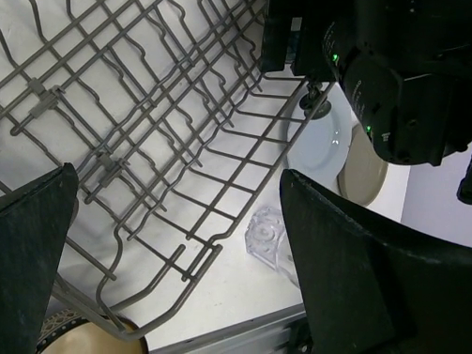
how far do I still have to push forward to be even with the dish rack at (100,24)

18.0 centimetres

Would you say the dish rack is left or right of the gripper?

Left

